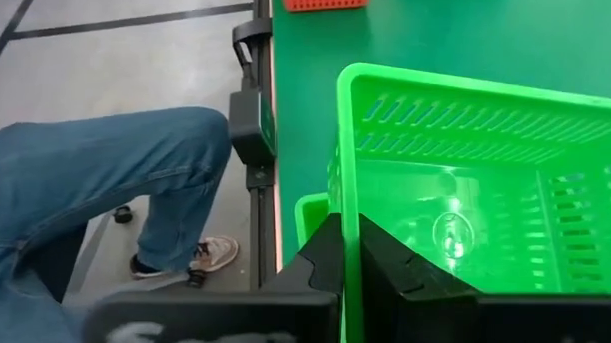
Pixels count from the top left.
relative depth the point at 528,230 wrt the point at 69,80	-1.38 meters.
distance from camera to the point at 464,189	0.18 meters.
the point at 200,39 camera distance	1.60 meters.
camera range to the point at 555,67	0.30 meters.
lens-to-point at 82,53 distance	1.65 meters.
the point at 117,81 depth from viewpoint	1.52 meters.
